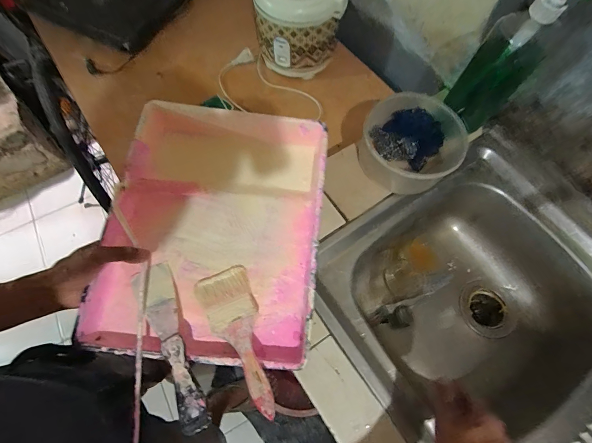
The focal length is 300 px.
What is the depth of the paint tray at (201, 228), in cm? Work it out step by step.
Edge pixels: (226, 109), (194, 362)
Actual size parallel to the image plane ≈ 36.7 cm
Size in pixels = √((226 - 194)² + (362 - 109)²) = 255 px
Distance from the camera = focal length × actual size / size in pixels = 300 × 36.7 / 255 = 43.2 cm
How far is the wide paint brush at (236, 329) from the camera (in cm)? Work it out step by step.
Edge pixels: (219, 272), (270, 420)
Actual size parallel to the image plane ≈ 18.4 cm
Size in pixels = √((270 - 219)² + (420 - 272)²) = 157 px
Distance from the camera = focal length × actual size / size in pixels = 300 × 18.4 / 157 = 35.2 cm
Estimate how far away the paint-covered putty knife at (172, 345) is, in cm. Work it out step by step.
Edge pixels: (138, 281), (136, 438)
Actual size parallel to the image plane ≈ 17.9 cm
Size in pixels = √((138 - 136)² + (438 - 281)²) = 157 px
Distance from the camera = focal length × actual size / size in pixels = 300 × 17.9 / 157 = 34.2 cm
